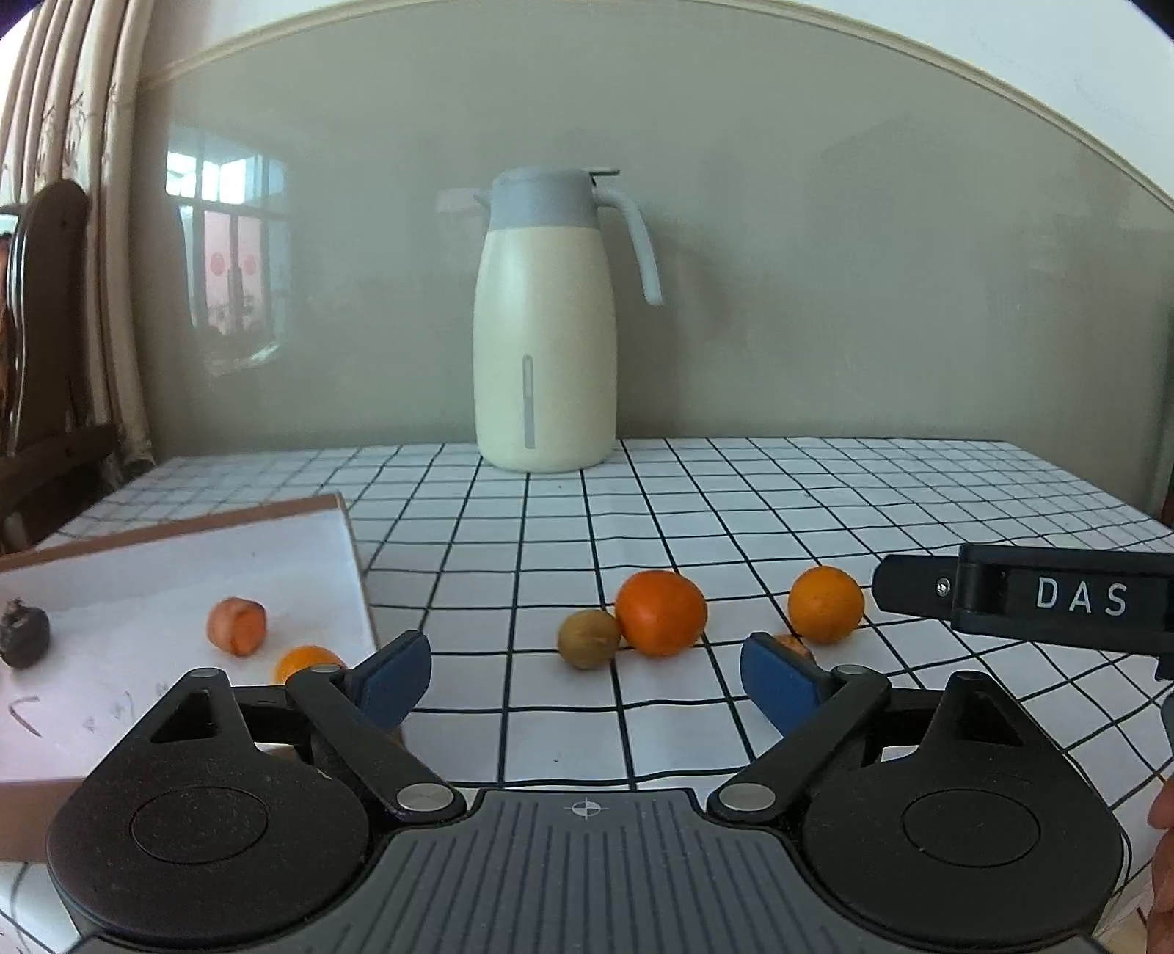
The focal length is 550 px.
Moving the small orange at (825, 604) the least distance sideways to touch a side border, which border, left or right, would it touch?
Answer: right
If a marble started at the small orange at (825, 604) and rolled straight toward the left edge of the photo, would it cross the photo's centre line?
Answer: yes
